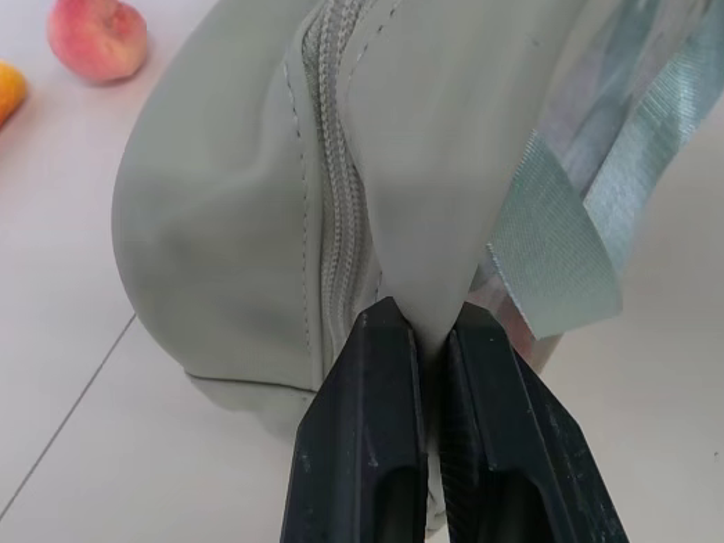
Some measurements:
Camera distance of the surface at (209, 276) in mm? Digits only. 120
How much farther from the viewer is the surface at (68, 6) than the surface at (317, 345) in mm? Digits only. 207
What is the Euclidean distance between the surface at (348, 45) and the surface at (68, 6) in mm? Digits only. 321
Tell me the depth offset from the surface at (182, 162) to the surface at (69, 437). Give it in mm. Digits only. 131
What is the direct line distance between the surface at (69, 437) and the surface at (209, 276) in mm? Digits only. 173
